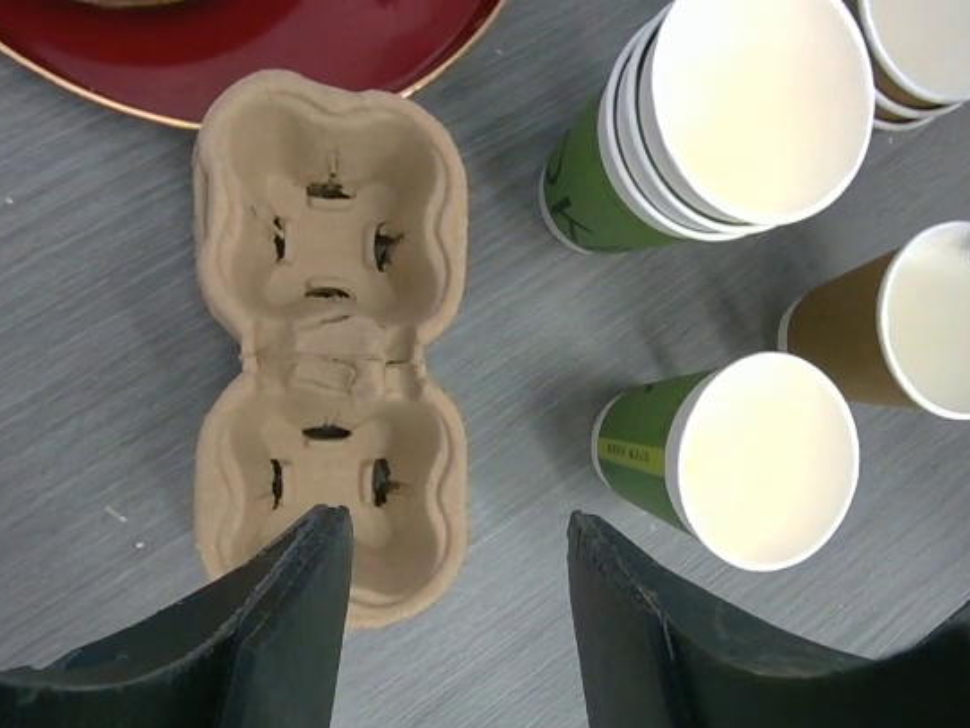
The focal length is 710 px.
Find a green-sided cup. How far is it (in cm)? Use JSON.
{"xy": [759, 458], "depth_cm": 28.5}
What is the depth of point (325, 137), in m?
0.277
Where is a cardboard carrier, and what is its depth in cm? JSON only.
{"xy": [330, 323], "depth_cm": 26.8}
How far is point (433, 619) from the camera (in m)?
0.366
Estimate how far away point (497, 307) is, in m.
0.366
